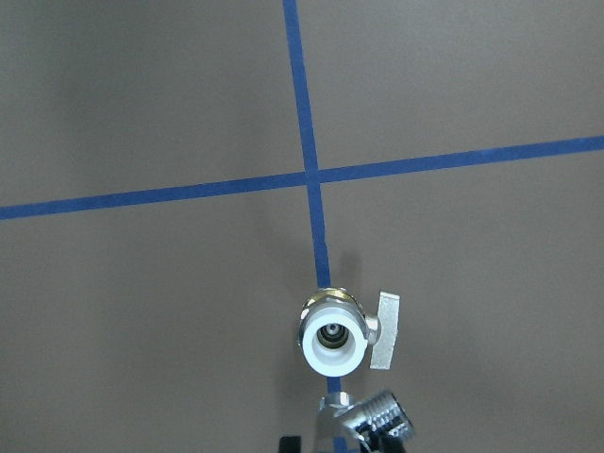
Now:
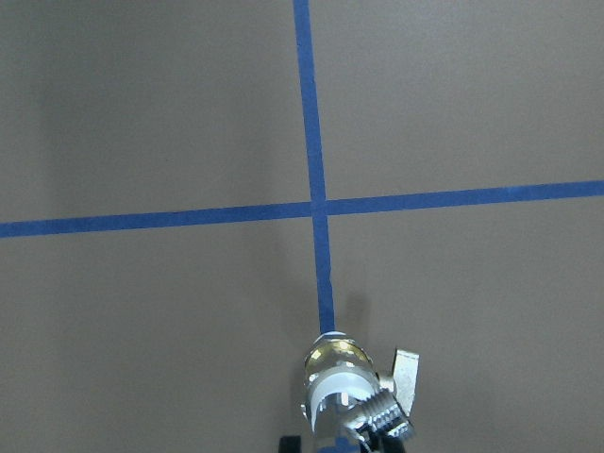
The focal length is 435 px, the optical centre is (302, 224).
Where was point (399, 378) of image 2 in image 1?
[383, 317]
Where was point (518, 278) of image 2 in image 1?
[495, 233]
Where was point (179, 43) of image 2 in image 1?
[185, 39]
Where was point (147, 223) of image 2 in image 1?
[163, 197]
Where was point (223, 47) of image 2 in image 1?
[222, 40]
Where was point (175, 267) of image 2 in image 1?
[188, 235]
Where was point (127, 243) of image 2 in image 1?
[147, 215]
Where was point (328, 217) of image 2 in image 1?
[321, 185]
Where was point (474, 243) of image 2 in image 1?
[453, 203]
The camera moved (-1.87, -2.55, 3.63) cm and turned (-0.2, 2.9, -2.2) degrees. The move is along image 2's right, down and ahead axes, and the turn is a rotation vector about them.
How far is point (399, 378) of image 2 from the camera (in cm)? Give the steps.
Same point in image 1: (383, 317)
Lens distortion: small
Without the rotation = (383, 317) rotated by (0.2, -2.9, 2.2) degrees = (357, 317)
Parallax in y = 317 − 378 = -61 px
Pixels from centre = 317 − 224 = 93 px
Depth = (focal length × move down − pixels from centre × move ahead) ÷ parallax = (435 × (-2.55) − 93 × 3.63) ÷ (-61) = (-1109.25 − 337.59) ÷ (-61) = -1446.84 ÷ (-61) = 23.7 cm
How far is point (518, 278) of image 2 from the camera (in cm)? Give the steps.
Same point in image 1: (495, 233)
Lens distortion: small
Without the rotation = (495, 233) rotated by (0.2, -2.9, 2.2) degrees = (469, 238)
Parallax in x = 469 − 518 = -49 px
Pixels from centre = 469 − 302 = 167 px
Depth = (focal length × move right − pixels from centre × move ahead) ÷ parallax = (435 × (-1.87) − 167 × 3.63) ÷ (-49) = (-813.45 − 606.21) ÷ (-49) = -1419.66 ÷ (-49) = 29.0 cm
